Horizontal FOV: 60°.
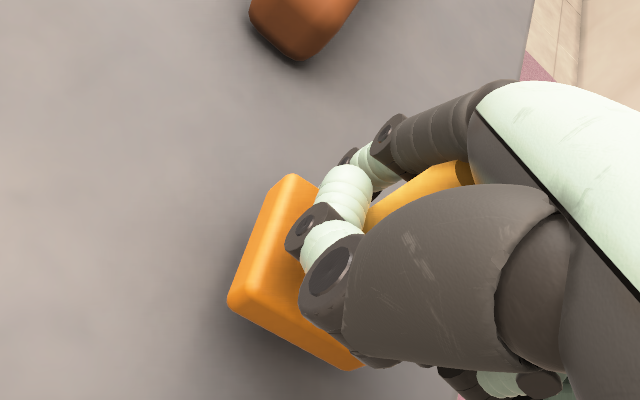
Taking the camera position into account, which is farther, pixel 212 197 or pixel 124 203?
pixel 212 197

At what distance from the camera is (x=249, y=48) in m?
0.256

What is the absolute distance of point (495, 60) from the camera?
0.400 m

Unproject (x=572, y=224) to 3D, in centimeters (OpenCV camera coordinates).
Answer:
(3.3, 0.3, 7.2)

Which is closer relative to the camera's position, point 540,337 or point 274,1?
point 540,337

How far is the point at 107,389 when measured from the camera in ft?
0.526

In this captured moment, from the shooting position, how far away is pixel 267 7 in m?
0.245

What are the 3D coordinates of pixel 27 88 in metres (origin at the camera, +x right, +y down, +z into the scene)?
(-0.098, -0.037, 0.186)

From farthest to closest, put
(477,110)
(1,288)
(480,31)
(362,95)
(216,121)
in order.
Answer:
(480,31)
(362,95)
(216,121)
(1,288)
(477,110)

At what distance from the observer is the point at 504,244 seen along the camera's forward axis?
0.075 meters

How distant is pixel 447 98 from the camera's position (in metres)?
0.339

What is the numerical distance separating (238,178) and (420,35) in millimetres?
190

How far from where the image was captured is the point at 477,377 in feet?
0.419

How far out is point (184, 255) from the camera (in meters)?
0.193

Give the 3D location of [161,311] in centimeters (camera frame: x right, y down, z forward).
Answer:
(-5.1, 3.6, 17.9)

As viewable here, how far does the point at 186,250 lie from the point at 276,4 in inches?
4.61

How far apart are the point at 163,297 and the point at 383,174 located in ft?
0.270

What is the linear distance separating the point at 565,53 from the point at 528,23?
241.0 cm

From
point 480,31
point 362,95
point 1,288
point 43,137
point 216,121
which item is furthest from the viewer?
point 480,31

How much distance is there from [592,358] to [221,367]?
0.143m

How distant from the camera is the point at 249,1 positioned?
0.888ft

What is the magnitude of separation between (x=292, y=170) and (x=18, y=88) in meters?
0.107

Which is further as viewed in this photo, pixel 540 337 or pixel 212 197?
pixel 212 197
